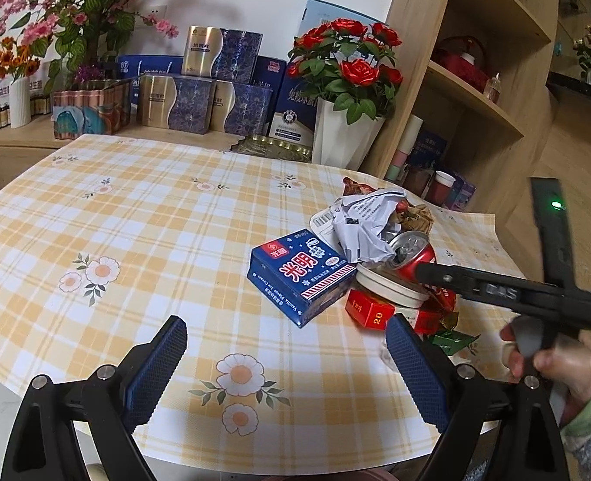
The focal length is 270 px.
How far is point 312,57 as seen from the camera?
20.65 inches

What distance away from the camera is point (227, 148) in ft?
2.17

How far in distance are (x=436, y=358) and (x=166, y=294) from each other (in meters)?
0.23

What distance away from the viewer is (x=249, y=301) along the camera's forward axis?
0.841 feet

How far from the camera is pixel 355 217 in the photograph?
29.5 cm

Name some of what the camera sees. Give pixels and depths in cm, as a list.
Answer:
- blue box [304,275]: 25.0 cm
- white bowl [386,290]: 24.2 cm
- green wrapper [453,340]: 22.1 cm
- checked tablecloth [121,232]: 27.3 cm
- red can [412,258]: 24.6 cm
- red pack [369,312]: 23.0 cm

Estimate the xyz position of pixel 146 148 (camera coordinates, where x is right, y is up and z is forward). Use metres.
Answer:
(-0.309, 0.194, 0.473)

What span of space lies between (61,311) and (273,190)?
0.37 m

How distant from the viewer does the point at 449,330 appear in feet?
0.78

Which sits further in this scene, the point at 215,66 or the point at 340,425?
the point at 215,66

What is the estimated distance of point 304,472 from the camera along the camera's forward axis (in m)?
0.14

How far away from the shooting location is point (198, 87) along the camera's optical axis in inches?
24.60

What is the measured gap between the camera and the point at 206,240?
308 millimetres

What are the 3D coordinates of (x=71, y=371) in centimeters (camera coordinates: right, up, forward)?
(-17.4, -10.3, 13.4)

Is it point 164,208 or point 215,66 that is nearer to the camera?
point 164,208

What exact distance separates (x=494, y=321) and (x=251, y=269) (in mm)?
401

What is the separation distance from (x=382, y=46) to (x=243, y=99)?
0.42m

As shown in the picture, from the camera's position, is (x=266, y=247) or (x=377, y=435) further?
(x=266, y=247)
